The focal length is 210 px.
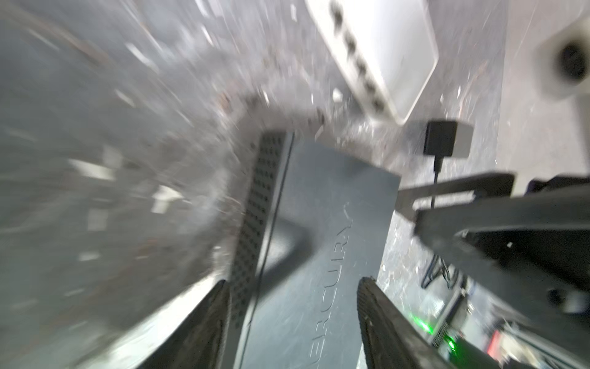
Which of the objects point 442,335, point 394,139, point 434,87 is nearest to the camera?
point 394,139

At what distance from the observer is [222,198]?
10.2 cm

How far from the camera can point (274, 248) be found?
0.093m

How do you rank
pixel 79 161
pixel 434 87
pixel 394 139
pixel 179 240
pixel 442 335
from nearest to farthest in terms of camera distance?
pixel 79 161 < pixel 179 240 < pixel 394 139 < pixel 434 87 < pixel 442 335

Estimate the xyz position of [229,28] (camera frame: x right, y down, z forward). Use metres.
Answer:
(-0.029, -0.061, 0.093)

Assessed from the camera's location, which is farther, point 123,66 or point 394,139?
point 394,139

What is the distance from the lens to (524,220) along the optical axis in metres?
0.080

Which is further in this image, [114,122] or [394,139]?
[394,139]

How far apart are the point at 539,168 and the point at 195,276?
1.954ft

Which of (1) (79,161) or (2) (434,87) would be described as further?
(2) (434,87)

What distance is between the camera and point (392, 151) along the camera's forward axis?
0.183m

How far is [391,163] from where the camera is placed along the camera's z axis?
18.5cm

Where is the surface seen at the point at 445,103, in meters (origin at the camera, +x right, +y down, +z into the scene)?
(0.169, -0.074, 0.230)

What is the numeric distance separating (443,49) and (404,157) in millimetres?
117

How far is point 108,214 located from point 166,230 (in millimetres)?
21

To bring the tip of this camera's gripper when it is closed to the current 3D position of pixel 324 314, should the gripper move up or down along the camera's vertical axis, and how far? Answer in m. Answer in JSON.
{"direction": "down", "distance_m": 0.025}

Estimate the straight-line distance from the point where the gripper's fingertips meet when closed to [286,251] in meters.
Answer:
0.018

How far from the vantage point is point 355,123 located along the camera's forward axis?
15.0 cm

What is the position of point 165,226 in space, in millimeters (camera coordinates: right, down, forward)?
(-56, 21, 90)

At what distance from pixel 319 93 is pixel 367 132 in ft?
0.179

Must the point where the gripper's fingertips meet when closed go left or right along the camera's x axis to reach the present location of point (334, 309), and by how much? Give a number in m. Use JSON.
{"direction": "right", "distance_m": 0.025}

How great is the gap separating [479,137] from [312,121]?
0.336 metres

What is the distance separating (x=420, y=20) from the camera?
0.141 metres

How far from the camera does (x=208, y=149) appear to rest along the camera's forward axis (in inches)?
3.74

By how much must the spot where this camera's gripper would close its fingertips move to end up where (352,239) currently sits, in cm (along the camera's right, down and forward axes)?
(3.7, -1.4, 3.2)

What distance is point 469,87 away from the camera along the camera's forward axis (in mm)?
265
